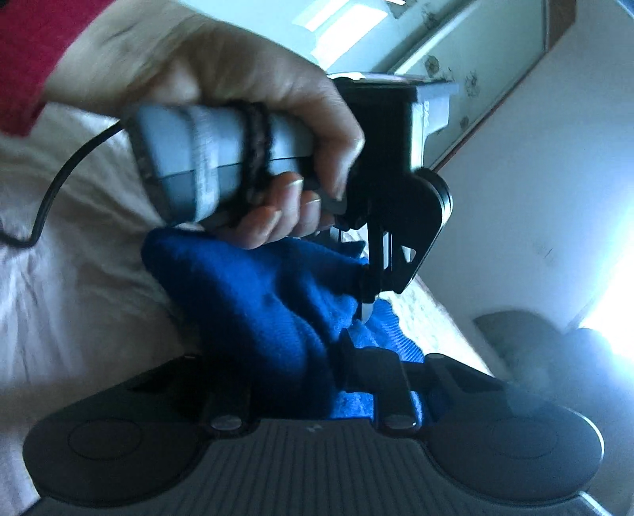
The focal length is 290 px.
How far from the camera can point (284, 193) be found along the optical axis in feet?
0.400

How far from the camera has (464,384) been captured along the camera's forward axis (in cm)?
7.2

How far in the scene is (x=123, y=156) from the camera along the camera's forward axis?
0.594ft

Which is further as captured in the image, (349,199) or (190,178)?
(349,199)

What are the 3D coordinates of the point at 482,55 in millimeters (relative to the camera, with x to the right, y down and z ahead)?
(781, -972, 949)

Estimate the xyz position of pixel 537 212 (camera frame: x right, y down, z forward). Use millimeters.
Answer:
(1176, -279, 1224)

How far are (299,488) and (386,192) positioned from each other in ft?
0.518

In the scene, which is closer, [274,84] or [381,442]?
[381,442]

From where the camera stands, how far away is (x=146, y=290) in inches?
5.13

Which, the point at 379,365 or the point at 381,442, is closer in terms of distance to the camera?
the point at 381,442

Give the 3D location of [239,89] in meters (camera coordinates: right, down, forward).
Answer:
(-0.029, -0.068, 0.097)

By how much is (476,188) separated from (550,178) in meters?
0.462

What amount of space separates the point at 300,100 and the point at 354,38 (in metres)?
0.847

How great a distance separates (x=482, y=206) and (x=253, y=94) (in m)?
1.608

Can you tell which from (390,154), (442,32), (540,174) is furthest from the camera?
(540,174)

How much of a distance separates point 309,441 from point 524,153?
181.0cm

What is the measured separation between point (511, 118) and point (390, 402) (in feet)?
6.211

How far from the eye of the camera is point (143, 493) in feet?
0.104

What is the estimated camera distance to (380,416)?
0.058m

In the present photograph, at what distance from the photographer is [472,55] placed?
92.5 centimetres

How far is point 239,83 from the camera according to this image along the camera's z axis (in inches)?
3.77

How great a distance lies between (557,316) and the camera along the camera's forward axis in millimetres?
1110

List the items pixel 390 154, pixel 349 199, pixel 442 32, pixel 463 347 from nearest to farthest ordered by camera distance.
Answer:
pixel 390 154
pixel 349 199
pixel 463 347
pixel 442 32
